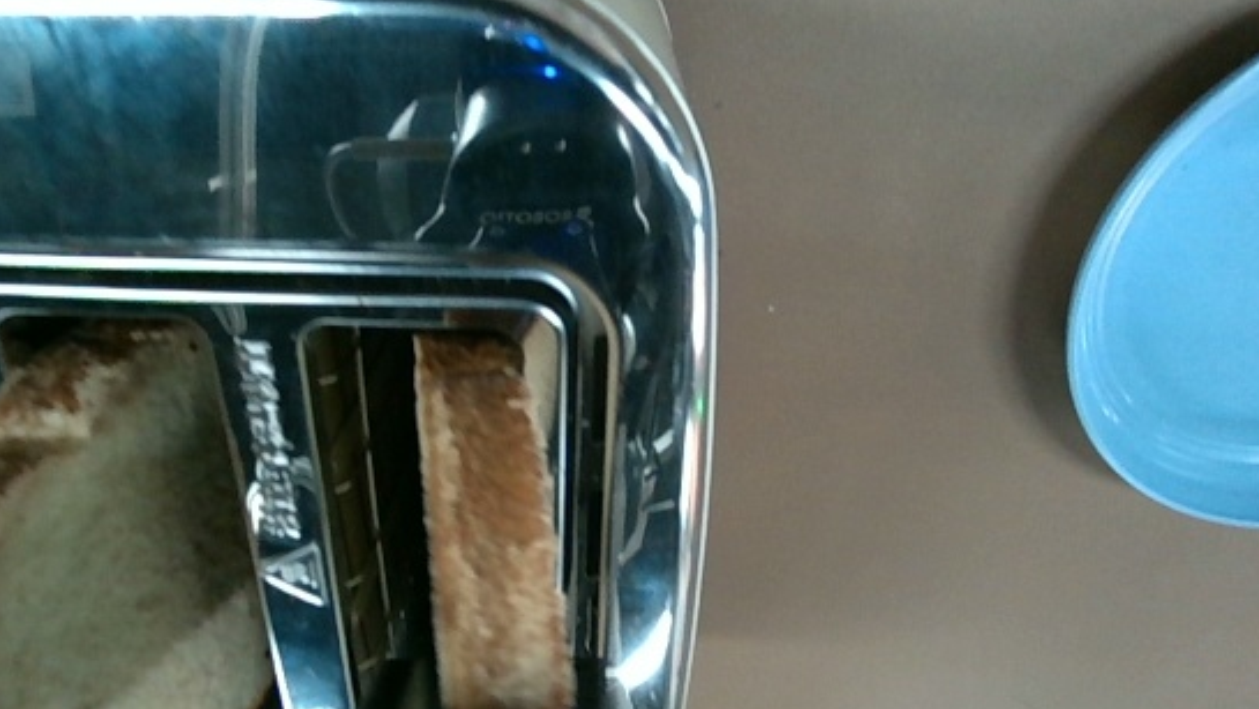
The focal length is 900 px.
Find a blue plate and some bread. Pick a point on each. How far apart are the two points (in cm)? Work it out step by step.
Blue plate: pixel (1176, 303), depth ≈ 31.8 cm
Bread: pixel (488, 490), depth ≈ 12.2 cm
Difference across the image ≈ 23.7 cm
Depth difference = 31.8 − 12.2 = 19.6 cm
Total distance = √(difference across the image² + depth difference²) = √(23.7² + 19.6²) = 30.8 cm
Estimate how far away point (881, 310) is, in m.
0.33
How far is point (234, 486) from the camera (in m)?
0.18
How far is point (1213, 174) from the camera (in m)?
0.29
